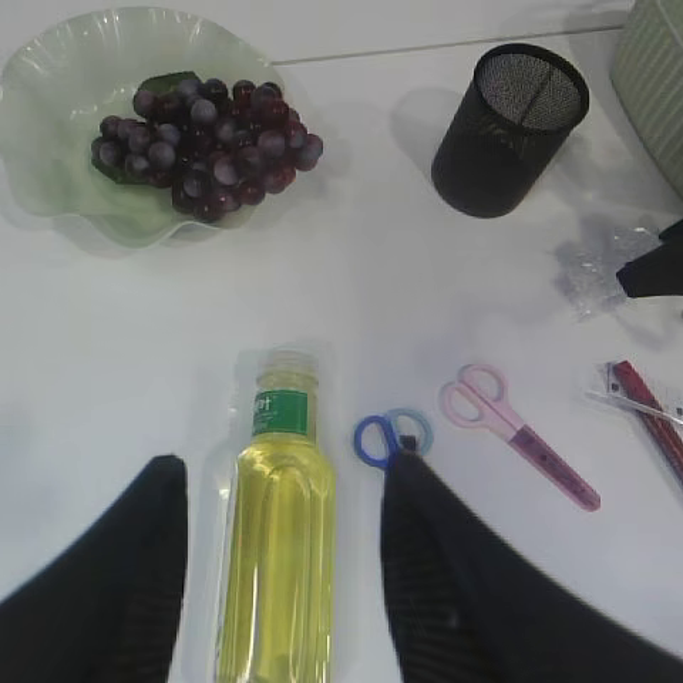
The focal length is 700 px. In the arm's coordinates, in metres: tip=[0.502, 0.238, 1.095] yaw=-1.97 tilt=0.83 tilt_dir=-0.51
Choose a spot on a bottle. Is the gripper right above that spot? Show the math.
Bottle: at (278, 605)
Spot straight below the gripper: (215, 620)
Error right in the picture ≈ 0.034 m
Error up in the picture ≈ 0.007 m
Picture right, in the arm's axes = (cos(yaw), sin(yaw)) = (cos(-1.97), sin(-1.97)) = (-0.389, -0.921)
Picture up, in the arm's axes = (-sin(yaw), cos(yaw)) = (0.921, -0.389)
Move = error right × picture right + error up × picture up = 0.034 × (-0.389, -0.921) + 0.007 × (0.921, -0.389) = (-0.007, -0.034) m
Goal = tip + move = (0.502, 0.238) + (-0.007, -0.034) = (0.495, 0.204) m
Length of the move = √((-0.007)² + (-0.034)²) = 0.035 m
Lined up (within 0.02 m)? 0.035 ≥ 0.02, so no
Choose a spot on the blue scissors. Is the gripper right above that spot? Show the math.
Blue scissors: at (389, 423)
Spot straight below the gripper: (215, 620)
Error right in the picture ≈ 0.113 m
Error up in the picture ≈ 0.124 m
Picture right, in the arm's axes = (cos(yaw), sin(yaw)) = (cos(-1.97), sin(-1.97)) = (-0.389, -0.921)
Picture up, in the arm's axes = (-sin(yaw), cos(yaw)) = (0.921, -0.389)
Move = error right × picture right + error up × picture up = 0.113 × (-0.389, -0.921) + 0.124 × (0.921, -0.389) = (0.070, -0.152) m
Goal = tip + move = (0.502, 0.238) + (0.070, -0.152) = (0.572, 0.086) m
Length of the move = √(0.070² + (-0.152)²) = 0.167 m
Lined up (within 0.02 m)? 0.167 ≥ 0.02, so no
